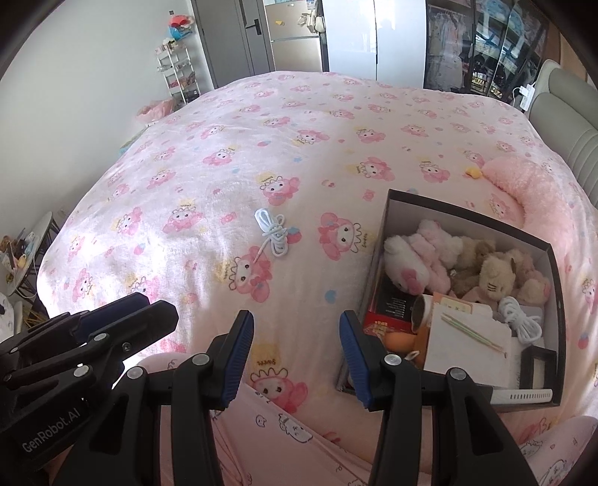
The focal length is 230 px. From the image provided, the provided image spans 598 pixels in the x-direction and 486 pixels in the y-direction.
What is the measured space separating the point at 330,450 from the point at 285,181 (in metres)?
0.457

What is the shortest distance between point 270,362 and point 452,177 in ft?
1.737

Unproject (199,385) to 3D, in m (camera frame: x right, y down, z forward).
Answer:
(-0.033, 0.044, 0.064)

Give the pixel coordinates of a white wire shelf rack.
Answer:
[179, 71]

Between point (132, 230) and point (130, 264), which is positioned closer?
point (130, 264)

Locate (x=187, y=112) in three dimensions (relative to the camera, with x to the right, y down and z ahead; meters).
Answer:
(-0.501, -0.666, 0.831)

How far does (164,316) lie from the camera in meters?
0.105

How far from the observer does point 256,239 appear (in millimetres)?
375

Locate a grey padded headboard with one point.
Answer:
(571, 123)

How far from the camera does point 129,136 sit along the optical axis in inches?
61.19

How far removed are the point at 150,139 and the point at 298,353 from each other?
0.939 metres

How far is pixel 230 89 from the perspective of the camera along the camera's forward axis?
92.2 centimetres

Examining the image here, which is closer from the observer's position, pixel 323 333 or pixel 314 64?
pixel 323 333

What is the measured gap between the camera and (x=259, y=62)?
6.039 feet

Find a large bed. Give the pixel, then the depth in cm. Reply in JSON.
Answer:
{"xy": [299, 156], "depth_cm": 49.9}

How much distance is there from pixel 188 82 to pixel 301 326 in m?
2.663

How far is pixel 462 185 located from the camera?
0.405m

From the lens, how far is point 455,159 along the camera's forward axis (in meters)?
0.460

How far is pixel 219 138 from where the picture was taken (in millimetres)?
596
